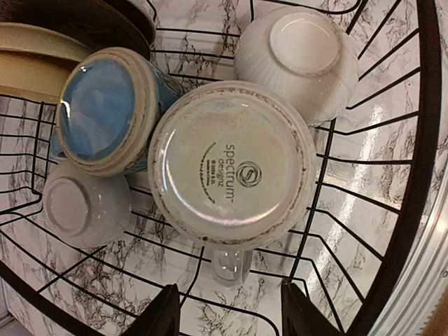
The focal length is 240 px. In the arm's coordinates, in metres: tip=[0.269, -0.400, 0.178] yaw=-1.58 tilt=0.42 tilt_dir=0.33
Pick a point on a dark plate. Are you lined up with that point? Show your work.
Dark plate: pixel (91, 21)
Where the gripper would land: (253, 218)
Error right in the picture ≈ -0.101 m
Error up in the picture ≈ 0.163 m
Picture right, in the arm's axes = (cos(yaw), sin(yaw)) = (cos(-1.58), sin(-1.58)) = (-0.009, -1.000)
Picture up, in the arm's axes = (-sin(yaw), cos(yaw)) = (1.000, -0.009)
Move = error right · picture right + error up · picture up = -0.101 · (-0.009, -1.000) + 0.163 · (1.000, -0.009) = (0.164, 0.100) m
Target = tip + move = (0.269, -0.400) + (0.164, 0.100) = (0.433, -0.300) m
Distance to move = √(0.164² + 0.100²) = 0.192 m
Lined up (within 0.02 m)? 0.192 ≥ 0.02, so no
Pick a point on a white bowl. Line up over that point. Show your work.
White bowl: pixel (292, 52)
Where the gripper would land: (253, 218)
Error right in the picture ≈ 0.038 m
Error up in the picture ≈ 0.137 m
Picture right, in the arm's axes = (cos(yaw), sin(yaw)) = (cos(-1.58), sin(-1.58)) = (-0.009, -1.000)
Picture up, in the arm's axes = (-sin(yaw), cos(yaw)) = (1.000, -0.009)
Move = error right · picture right + error up · picture up = 0.038 · (-0.009, -1.000) + 0.137 · (1.000, -0.009) = (0.137, -0.039) m
Target = tip + move = (0.269, -0.400) + (0.137, -0.039) = (0.406, -0.439) m
Distance to move = √(0.137² + (-0.039)²) = 0.142 m
Already lined up (within 0.02 m)? 0.142 ≥ 0.02, so no
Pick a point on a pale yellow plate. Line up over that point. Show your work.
Pale yellow plate: pixel (45, 45)
Where the gripper would land: (253, 218)
Error right in the picture ≈ -0.124 m
Error up in the picture ≈ 0.142 m
Picture right, in the arm's axes = (cos(yaw), sin(yaw)) = (cos(-1.58), sin(-1.58)) = (-0.009, -1.000)
Picture up, in the arm's axes = (-sin(yaw), cos(yaw)) = (1.000, -0.009)
Move = error right · picture right + error up · picture up = -0.124 · (-0.009, -1.000) + 0.142 · (1.000, -0.009) = (0.143, 0.123) m
Target = tip + move = (0.269, -0.400) + (0.143, 0.123) = (0.412, -0.277) m
Distance to move = √(0.143² + 0.123²) = 0.189 m
Already lined up (within 0.02 m)? 0.189 ≥ 0.02, so no
